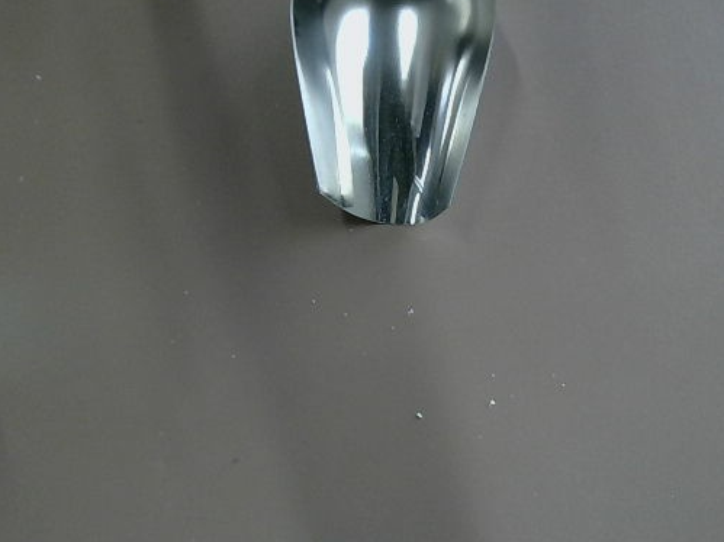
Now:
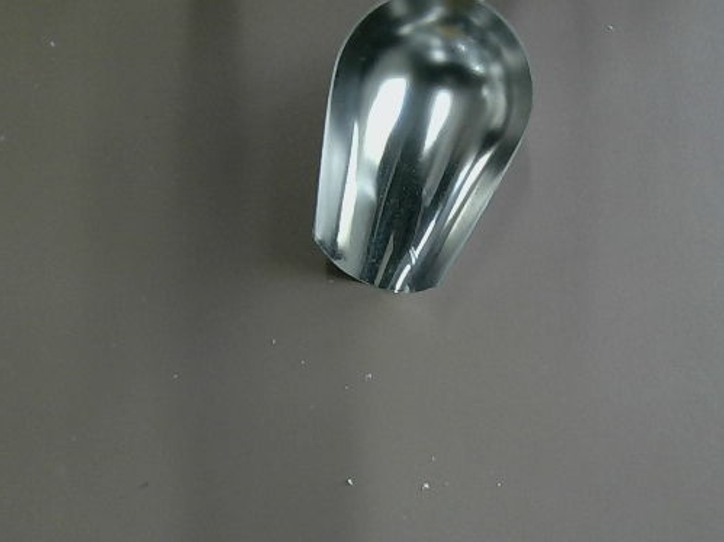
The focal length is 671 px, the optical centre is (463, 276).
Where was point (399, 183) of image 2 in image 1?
[388, 116]
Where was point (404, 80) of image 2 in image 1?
[363, 10]
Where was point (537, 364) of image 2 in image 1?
[572, 260]
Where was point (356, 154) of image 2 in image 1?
[336, 99]
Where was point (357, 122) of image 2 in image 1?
[328, 66]
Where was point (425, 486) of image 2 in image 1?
[492, 402]
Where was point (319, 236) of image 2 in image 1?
[325, 189]
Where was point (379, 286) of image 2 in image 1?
[396, 222]
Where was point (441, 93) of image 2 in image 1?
[404, 12]
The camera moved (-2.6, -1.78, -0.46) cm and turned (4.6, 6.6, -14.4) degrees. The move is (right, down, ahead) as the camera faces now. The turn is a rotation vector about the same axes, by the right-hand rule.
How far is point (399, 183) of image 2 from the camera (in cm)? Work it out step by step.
Same point in image 1: (388, 116)
Lens distortion: small
Without the rotation = (388, 116) rotated by (-4.6, -6.6, 14.4) degrees = (347, 146)
Parallax in x = 347 - 399 = -52 px
Pixels from centre = 347 - 463 = -116 px
Depth = (focal length * move right - pixels from centre * move ahead) / parallax = (671 * (-2.6) - (-116) * (-0.46)) / (-52) = (-1744.6 - 53.36) / (-52) = -1797.96 / (-52) = 34.6 cm
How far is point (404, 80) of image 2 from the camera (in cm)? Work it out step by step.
Same point in image 1: (363, 10)
Lens distortion: small
Without the rotation = (363, 10) rotated by (-4.6, -6.6, 14.4) degrees = (350, 40)
Parallax in x = 350 - 404 = -54 px
Pixels from centre = 350 - 463 = -113 px
Depth = (focal length * move right - pixels from centre * move ahead) / parallax = (671 * (-2.6) - (-113) * (-0.46)) / (-54) = (-1744.6 - 51.98) / (-54) = -1796.58 / (-54) = 33.3 cm
